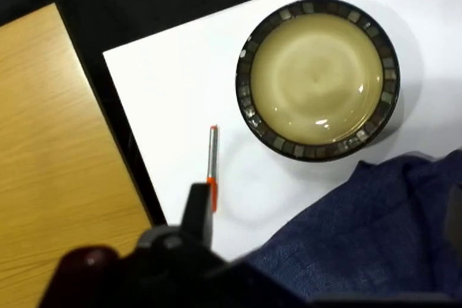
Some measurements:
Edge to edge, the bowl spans 0.21m.
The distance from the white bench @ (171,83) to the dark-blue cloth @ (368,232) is 0.34m.
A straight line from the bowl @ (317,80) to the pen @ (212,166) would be 0.19m long.
